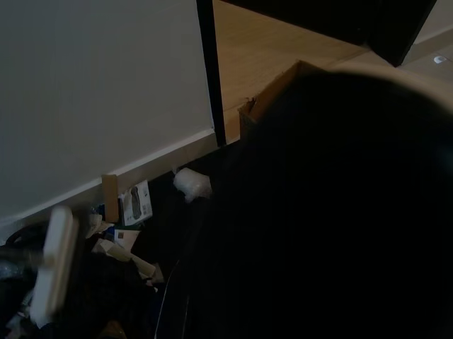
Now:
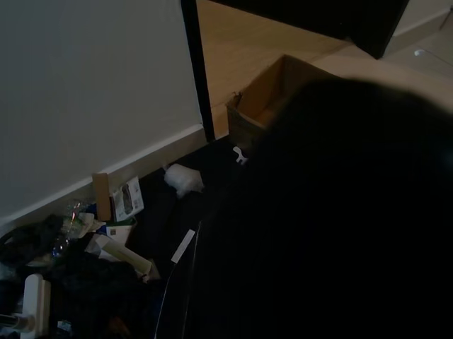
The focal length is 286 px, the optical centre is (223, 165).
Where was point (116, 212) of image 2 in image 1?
[124, 215]
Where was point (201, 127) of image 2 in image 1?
[212, 131]
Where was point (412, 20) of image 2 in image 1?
[434, 28]
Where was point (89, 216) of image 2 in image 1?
[97, 217]
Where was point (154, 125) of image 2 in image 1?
[165, 128]
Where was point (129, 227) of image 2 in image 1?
[137, 232]
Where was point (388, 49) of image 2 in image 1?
[408, 57]
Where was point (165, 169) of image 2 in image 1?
[175, 172]
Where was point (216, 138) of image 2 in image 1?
[228, 142]
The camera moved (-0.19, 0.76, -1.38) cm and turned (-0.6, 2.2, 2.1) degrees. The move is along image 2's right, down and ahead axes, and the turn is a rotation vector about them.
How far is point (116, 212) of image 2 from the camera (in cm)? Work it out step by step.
In image 1: (124, 215)
Lens distortion: small
Corrected for the turn = (124, 215) rotated by (0.6, -2.2, -2.1) degrees = (114, 216)
Disparity in y = 216 − 212 = 4 px, too small to triangulate
Depth by eye ≈ 78.8 cm
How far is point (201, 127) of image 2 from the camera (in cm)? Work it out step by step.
In image 1: (212, 131)
Lens distortion: small
Corrected for the turn = (212, 131) rotated by (0.6, -2.2, -2.1) degrees = (200, 129)
Disparity in y = 129 − 127 = 2 px, too small to triangulate
Depth by eye ≈ 86.2 cm
